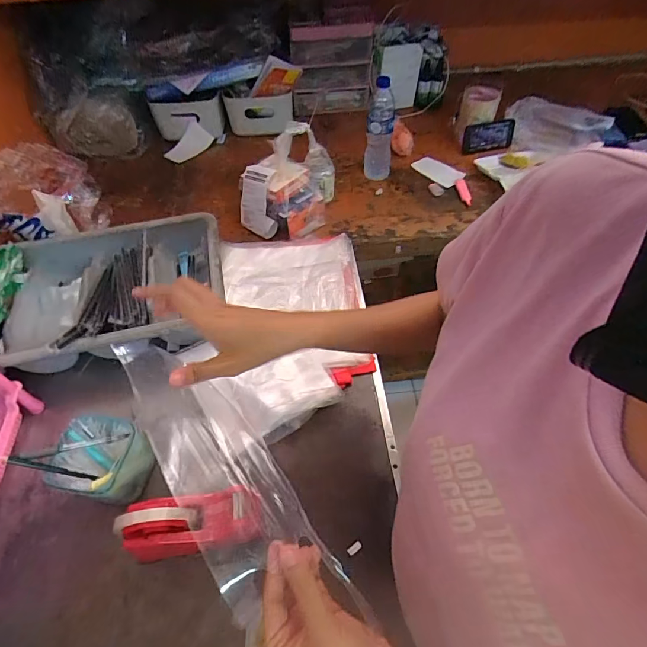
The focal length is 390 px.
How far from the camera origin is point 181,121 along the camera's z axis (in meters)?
1.095

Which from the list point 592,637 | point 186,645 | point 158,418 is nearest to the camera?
point 592,637

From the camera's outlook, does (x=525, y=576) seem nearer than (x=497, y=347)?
Yes

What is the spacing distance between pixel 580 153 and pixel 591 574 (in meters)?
0.221

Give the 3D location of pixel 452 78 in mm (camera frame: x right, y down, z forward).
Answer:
(421, -796, 1274)

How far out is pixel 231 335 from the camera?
329 mm

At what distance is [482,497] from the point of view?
24.6 cm

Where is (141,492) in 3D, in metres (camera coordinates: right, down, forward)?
(-0.265, 0.247, 0.572)

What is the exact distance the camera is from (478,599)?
236 mm

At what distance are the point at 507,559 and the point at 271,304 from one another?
1.949 ft

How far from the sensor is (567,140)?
3.649ft

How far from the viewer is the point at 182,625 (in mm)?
465

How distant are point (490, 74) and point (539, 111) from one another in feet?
0.917

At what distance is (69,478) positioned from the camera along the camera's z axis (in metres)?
0.511

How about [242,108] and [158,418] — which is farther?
[242,108]

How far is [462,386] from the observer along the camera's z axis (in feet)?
0.911

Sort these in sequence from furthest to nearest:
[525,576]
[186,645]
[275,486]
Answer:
1. [186,645]
2. [275,486]
3. [525,576]

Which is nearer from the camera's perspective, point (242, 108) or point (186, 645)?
point (186, 645)

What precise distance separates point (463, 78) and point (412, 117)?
0.308 m

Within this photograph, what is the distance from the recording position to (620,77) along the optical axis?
3.851 ft

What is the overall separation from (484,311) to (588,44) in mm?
1523

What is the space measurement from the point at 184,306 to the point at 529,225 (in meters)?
0.264

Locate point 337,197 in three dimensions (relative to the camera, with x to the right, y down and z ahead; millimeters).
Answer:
(35, -314, 972)
